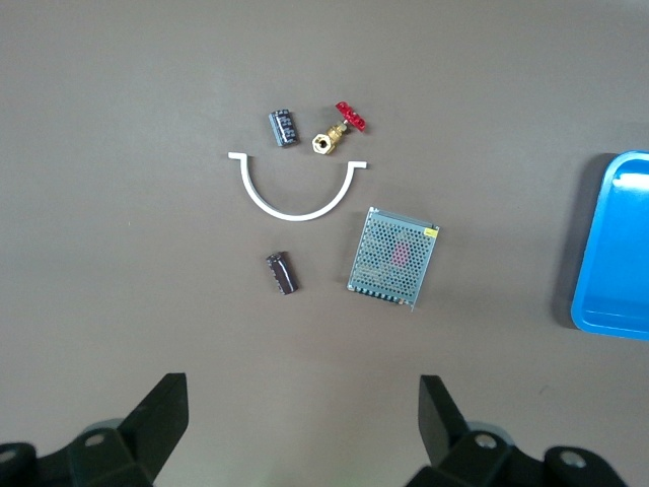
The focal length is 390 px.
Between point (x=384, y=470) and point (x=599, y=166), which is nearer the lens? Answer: Point (x=599, y=166).
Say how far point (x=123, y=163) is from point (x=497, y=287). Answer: 0.602 meters.
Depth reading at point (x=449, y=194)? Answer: 0.580 meters.
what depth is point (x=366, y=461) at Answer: 0.663 meters.
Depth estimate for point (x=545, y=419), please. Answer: 0.635 meters.
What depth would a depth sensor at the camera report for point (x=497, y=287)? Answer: 0.601 meters.
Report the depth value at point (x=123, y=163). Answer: 0.594 meters.
